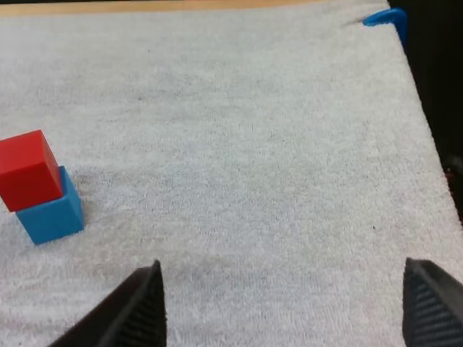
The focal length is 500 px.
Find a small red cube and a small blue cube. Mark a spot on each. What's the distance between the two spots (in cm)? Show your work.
Small red cube: pixel (23, 173), depth ≈ 36.1 cm
Small blue cube: pixel (49, 221), depth ≈ 39.2 cm
Difference across the image ≈ 3.8 cm
Depth difference = 39.2 − 36.1 = 3.1 cm
Straight-line distance = √(difference across the image² + depth difference²) = √(3.8² + 3.1²) = 4.9 cm
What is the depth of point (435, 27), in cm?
105.0
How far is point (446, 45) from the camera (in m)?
1.078
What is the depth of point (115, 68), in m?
0.583
